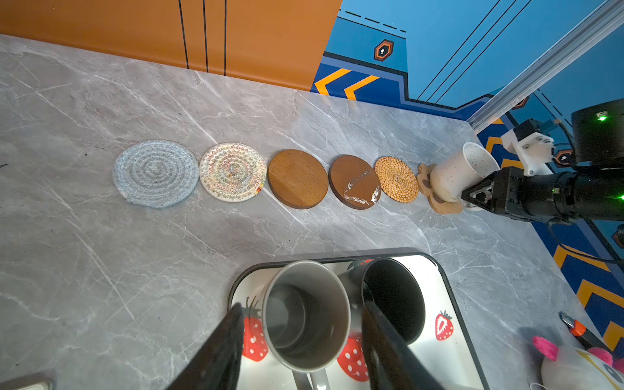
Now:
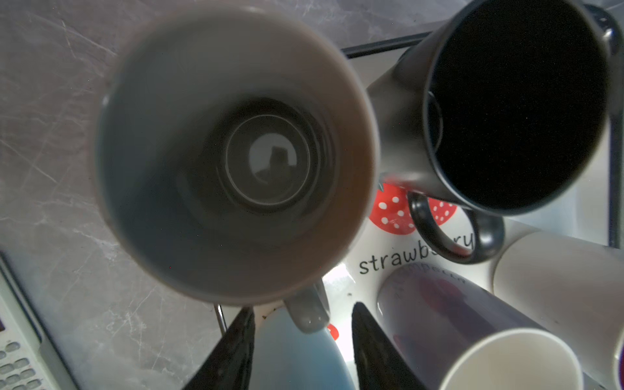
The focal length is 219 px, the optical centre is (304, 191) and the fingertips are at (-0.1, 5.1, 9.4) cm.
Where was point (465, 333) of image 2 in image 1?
out of view
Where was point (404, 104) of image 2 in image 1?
[354, 291]
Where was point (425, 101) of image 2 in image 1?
[362, 291]
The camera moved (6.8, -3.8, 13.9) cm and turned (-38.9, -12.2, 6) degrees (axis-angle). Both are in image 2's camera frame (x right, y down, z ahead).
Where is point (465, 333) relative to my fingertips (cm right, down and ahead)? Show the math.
Match in image 1: out of view, so can't triangulate
Depth ≈ 11.7 cm
Right of the camera ≈ 8.7 cm
Down from the camera ≈ 7.1 cm
Offset = (right, down, depth) - fingertips = (8.7, 7.1, 11.7) - (-0.1, 5.1, 9.4) = (8.8, 2.0, 2.3) cm
If I closed now, would that point be between the fingertips? no
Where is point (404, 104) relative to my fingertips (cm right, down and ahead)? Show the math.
Match in image 1: (354, 291)
Lens distortion: small, but non-square pixels can throw off triangulation
Depth ≈ 9.5 cm
Right of the camera ≈ 4.4 cm
Down from the camera ≈ -3.5 cm
Offset = (right, down, depth) - fingertips = (4.4, -3.5, 9.5) - (-0.1, 5.1, 9.4) = (4.5, -8.6, 0.1) cm
If I closed now, would that point be between the fingertips? no
